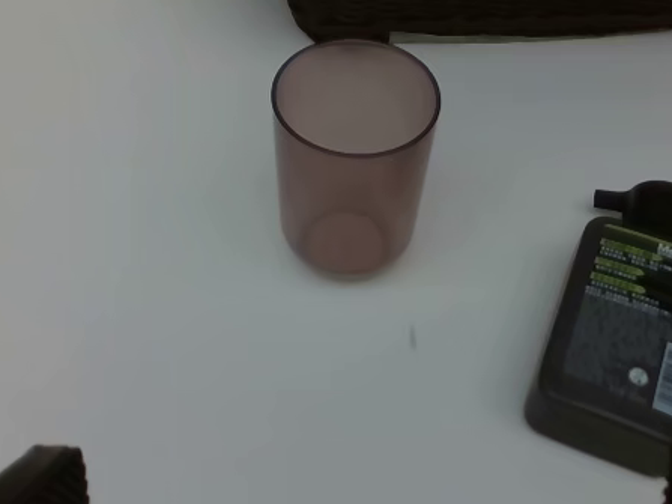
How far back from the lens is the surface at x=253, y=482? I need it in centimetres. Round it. The depth is 38 cm.
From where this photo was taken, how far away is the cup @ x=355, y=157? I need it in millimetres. Around 352 mm.
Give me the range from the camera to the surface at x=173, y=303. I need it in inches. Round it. Its depth is about 17 in.
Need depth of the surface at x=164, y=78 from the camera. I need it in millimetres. Somewhere near 507 mm.
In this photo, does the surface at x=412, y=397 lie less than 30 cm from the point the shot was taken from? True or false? false
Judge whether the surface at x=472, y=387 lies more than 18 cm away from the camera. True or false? true
